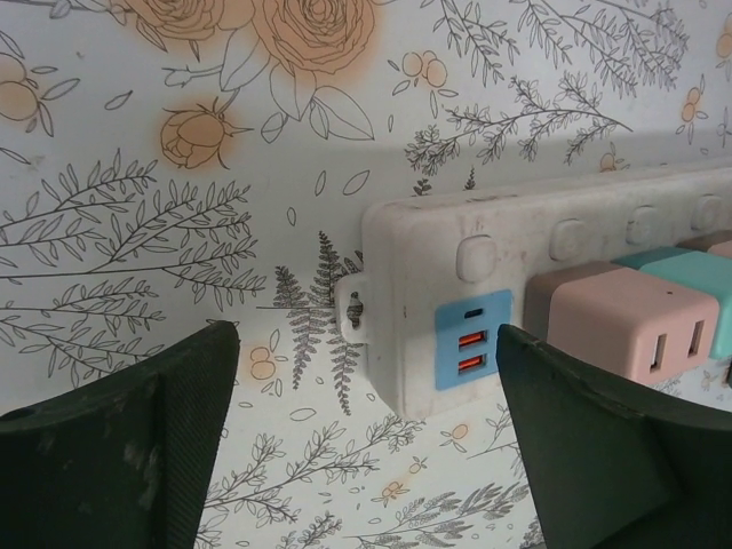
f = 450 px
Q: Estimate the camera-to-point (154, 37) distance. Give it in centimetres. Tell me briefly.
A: That's 12.6 cm.
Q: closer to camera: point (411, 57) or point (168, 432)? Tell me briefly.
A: The closer one is point (168, 432).
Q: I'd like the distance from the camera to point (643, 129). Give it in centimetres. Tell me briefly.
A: That's 21.4 cm.
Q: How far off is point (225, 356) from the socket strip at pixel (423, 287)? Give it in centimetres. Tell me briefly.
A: My estimate is 6.7 cm.
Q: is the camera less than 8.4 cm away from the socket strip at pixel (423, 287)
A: no
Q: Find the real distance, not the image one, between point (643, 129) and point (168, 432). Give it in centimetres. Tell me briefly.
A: Somewhere around 23.8 cm.
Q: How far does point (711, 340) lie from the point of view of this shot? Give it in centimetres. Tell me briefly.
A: That's 14.5 cm.
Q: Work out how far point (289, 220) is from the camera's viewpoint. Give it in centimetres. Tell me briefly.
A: Looks like 15.6 cm.
